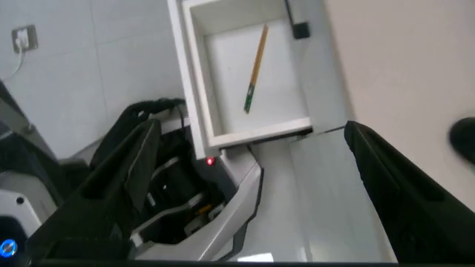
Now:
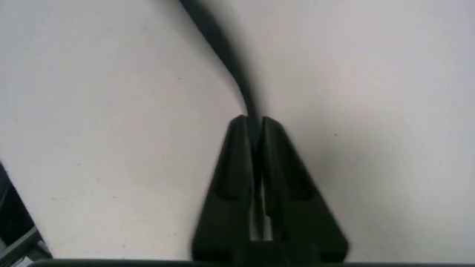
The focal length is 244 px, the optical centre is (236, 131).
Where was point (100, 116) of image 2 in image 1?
[396, 140]
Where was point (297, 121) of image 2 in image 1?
out of view
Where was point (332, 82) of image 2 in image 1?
out of view
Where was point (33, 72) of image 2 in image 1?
[365, 103]
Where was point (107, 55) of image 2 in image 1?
[410, 105]
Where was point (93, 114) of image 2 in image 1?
[393, 138]
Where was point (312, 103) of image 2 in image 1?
out of view
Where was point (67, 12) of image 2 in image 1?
[393, 73]
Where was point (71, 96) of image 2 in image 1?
[383, 123]
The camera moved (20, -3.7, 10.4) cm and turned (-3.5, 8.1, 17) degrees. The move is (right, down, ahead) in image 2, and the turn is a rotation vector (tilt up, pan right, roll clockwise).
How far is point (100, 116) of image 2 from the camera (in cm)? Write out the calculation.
In image 1: (396, 140)
Lens distortion: small
Corrected for the turn = (396, 140) rotated by (3.5, -8.1, -17) degrees = (346, 86)
Shift in x = 346 - 100 = 246 px
Pixels from centre = 346 - 236 = 110 px
Depth = (focal length · move right - pixels from centre · move ahead) / shift = (244 · 20 - 110 · 10.4) / 246 = (4880 - 1144) / 246 = 3736 / 246 = 15.2 cm
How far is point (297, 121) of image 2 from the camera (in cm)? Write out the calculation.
In image 1: out of view, so can't triangulate
Depth by eye ≈ 14.6 cm
